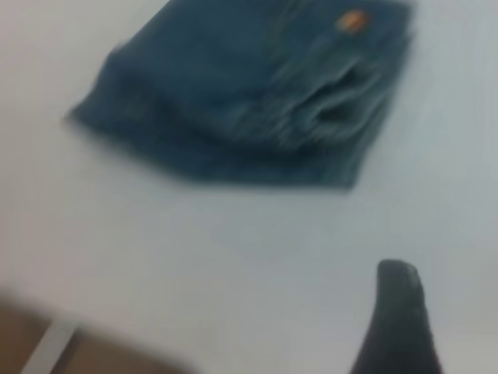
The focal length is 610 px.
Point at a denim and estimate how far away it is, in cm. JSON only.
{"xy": [241, 85], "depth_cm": 51.9}
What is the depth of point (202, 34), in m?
0.58
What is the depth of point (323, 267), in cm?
46.9
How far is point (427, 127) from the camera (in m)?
0.54
